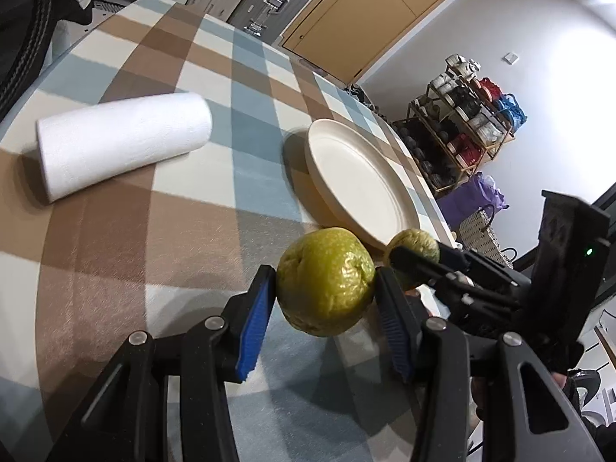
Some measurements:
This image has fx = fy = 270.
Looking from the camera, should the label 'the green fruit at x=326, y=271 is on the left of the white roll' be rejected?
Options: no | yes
yes

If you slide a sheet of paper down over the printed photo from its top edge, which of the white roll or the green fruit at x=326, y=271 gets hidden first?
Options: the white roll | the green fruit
the white roll

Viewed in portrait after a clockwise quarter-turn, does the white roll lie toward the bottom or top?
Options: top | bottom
top

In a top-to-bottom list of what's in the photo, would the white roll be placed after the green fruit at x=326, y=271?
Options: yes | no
no

